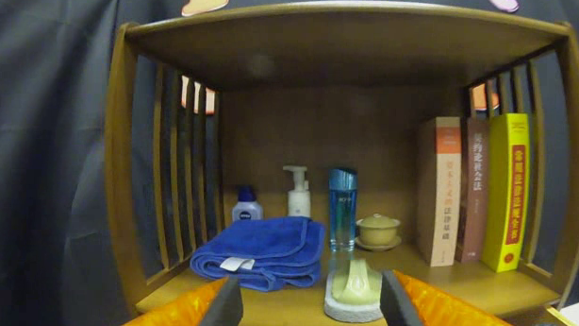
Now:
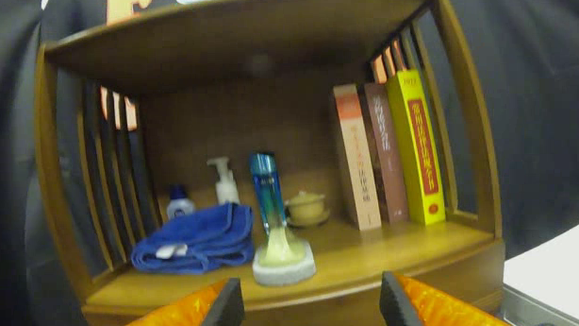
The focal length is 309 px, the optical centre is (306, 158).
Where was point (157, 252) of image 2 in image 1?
[222, 263]
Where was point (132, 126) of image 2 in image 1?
[209, 115]
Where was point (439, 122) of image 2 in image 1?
[538, 171]
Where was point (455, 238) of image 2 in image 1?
[522, 293]
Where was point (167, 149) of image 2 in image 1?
[243, 146]
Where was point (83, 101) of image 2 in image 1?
[162, 89]
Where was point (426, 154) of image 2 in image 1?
[517, 204]
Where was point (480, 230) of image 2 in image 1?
[549, 288]
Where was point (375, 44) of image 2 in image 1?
[480, 73]
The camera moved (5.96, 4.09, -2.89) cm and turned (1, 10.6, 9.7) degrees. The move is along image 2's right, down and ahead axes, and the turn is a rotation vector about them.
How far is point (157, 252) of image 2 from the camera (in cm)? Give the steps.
In image 1: (222, 263)
Lens distortion: too large to triangulate
Depth by eye ≈ 40.0 cm
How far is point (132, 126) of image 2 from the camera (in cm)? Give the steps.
In image 1: (209, 115)
Lens distortion: too large to triangulate
Depth by eye ≈ 61.7 cm
